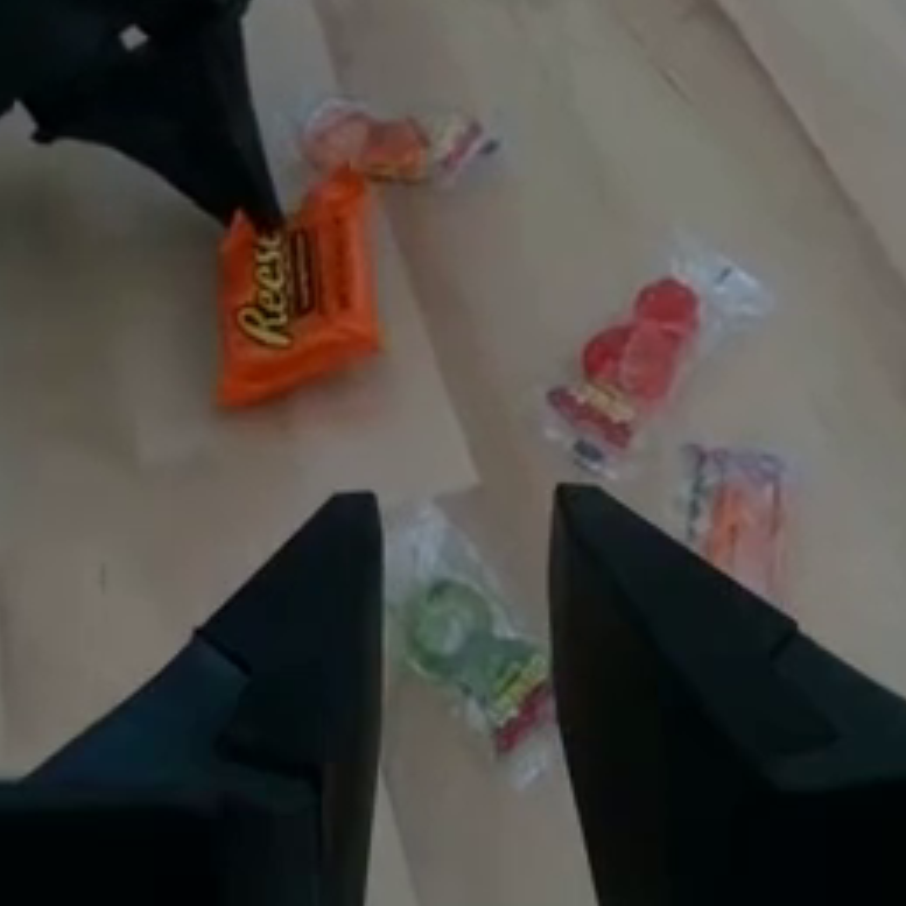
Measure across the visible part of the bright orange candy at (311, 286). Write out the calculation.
Real size ≈ 4.5 cm
Endpoints: (222, 296), (371, 281)
Size in pixels = √((371 - 222)² + (296 - 281)²) = 150 px
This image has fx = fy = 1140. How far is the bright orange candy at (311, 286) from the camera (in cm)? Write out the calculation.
Distance = focal length × real size / size in pixels = 1140 × 4.5 / 150 = 34.2 cm
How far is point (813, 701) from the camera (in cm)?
6.4
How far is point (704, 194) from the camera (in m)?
0.362
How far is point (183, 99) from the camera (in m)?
0.334
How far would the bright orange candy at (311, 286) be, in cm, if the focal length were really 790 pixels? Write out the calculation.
Distance = focal length × real size / size in pixels = 790 × 4.5 / 150 = 23.7 cm
